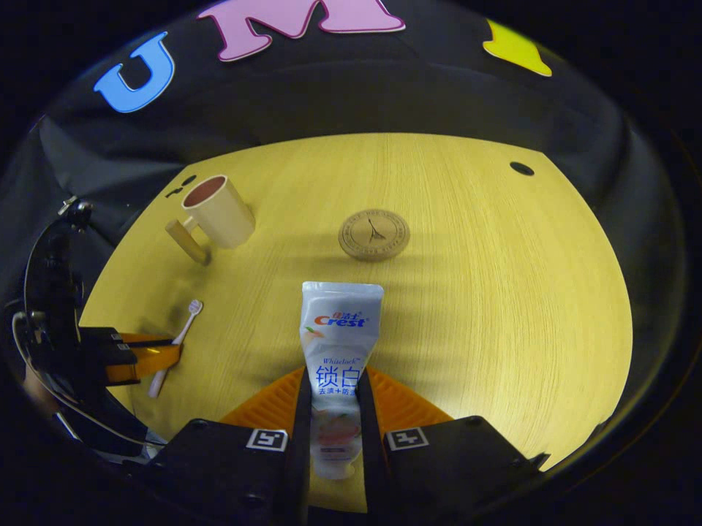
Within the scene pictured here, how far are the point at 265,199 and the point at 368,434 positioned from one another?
0.409 metres

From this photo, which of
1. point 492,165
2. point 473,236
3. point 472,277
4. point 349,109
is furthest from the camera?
point 349,109

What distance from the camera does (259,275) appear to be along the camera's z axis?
0.280 m

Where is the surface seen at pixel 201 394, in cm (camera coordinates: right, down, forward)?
(-16.8, 17.2, 18.8)

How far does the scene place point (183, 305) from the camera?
0.268 meters

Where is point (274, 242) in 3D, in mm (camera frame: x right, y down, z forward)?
(-105, -33, 311)

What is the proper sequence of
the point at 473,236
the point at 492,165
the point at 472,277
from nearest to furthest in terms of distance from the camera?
the point at 472,277 < the point at 473,236 < the point at 492,165

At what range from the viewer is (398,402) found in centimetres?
9.5

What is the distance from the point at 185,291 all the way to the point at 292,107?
47.8 centimetres

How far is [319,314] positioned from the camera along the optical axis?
127 mm

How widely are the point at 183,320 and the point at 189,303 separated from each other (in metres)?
0.029

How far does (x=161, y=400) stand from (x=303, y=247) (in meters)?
0.317

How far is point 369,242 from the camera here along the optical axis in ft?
0.930

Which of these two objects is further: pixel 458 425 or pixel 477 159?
pixel 477 159

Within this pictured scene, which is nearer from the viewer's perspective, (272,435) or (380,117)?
(272,435)

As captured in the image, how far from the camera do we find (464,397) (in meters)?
0.162

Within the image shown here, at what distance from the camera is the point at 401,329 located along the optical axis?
8.46 inches

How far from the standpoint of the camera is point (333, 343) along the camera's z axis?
0.122 metres

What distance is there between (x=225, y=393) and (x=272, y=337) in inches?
3.69

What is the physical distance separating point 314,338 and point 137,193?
3.145 feet

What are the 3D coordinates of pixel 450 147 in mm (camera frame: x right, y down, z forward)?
(213, -275, 407)

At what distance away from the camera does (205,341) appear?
0.231 metres

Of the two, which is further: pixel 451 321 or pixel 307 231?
pixel 307 231
